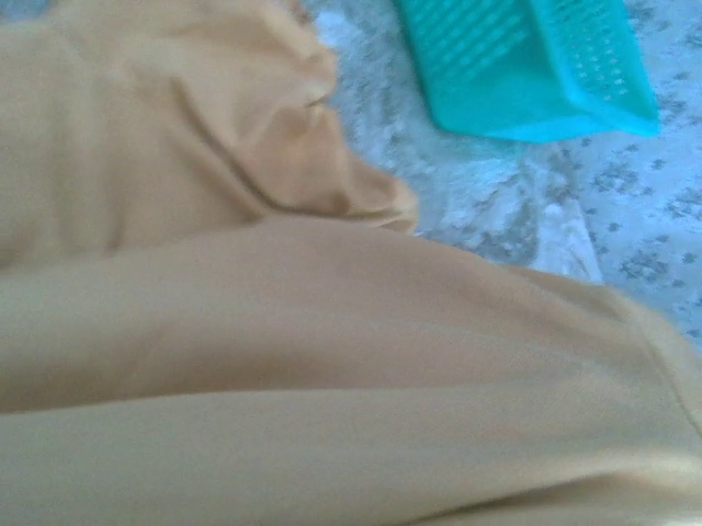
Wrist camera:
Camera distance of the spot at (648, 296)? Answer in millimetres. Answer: I'd estimate 518mm.
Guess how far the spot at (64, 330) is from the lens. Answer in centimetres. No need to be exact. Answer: That's 13cm.
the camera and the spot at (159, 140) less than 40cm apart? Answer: Yes
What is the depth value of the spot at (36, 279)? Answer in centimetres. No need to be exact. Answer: 13cm or so.
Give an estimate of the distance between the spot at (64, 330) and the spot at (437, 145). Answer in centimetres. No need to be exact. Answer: ~27cm
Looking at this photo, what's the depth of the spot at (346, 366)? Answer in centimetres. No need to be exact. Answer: Depth: 14cm.
